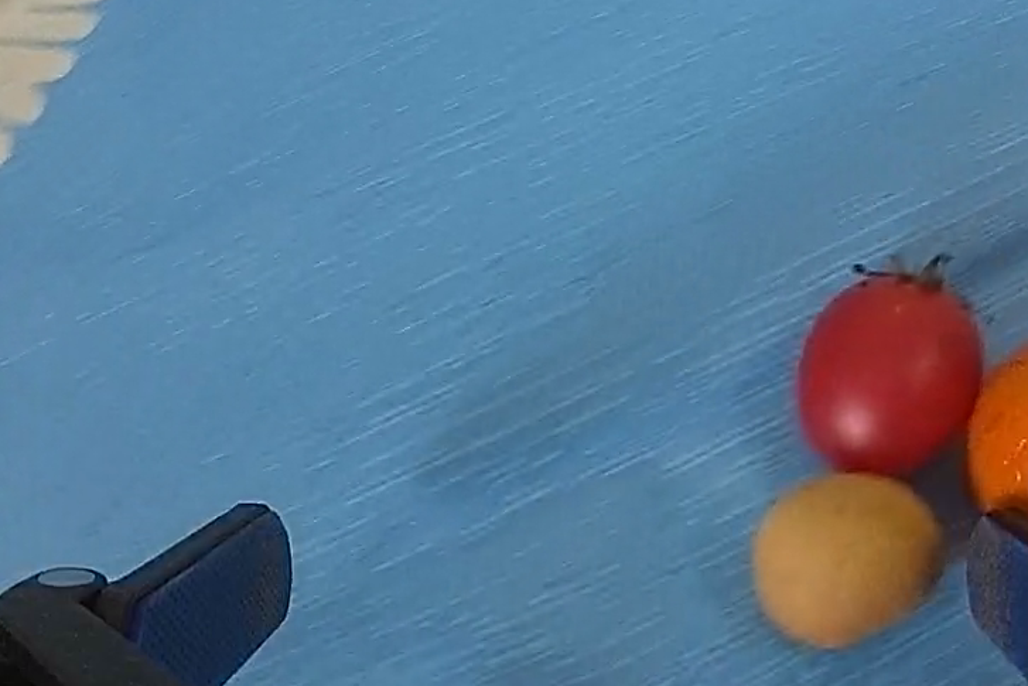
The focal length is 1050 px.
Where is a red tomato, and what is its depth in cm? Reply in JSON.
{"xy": [895, 361], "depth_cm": 15.9}
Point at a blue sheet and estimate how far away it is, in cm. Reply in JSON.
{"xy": [369, 79], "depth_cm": 22.6}
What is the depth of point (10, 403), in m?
0.191
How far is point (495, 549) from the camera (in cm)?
16.9
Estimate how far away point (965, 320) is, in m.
0.163
